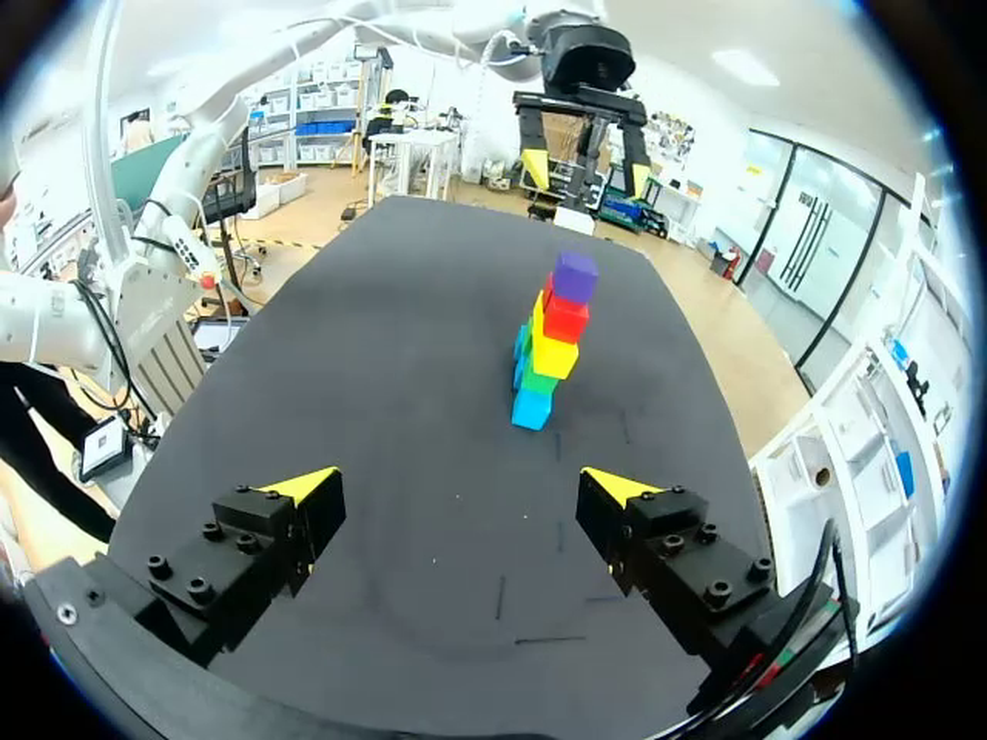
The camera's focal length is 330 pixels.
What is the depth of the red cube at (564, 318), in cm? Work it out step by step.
Real size: about 3.2 cm
Edge pixels: (557, 340), (570, 303)
Apparent size = sqrt((570 - 557)^2 + (340 - 303)^2) = 39 px
Distance from the camera = focal length * real size / apparent size = 330 * 3.2 / 39 = 27.1 cm
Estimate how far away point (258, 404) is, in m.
0.267
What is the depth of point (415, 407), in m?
0.303
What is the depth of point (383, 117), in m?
1.898
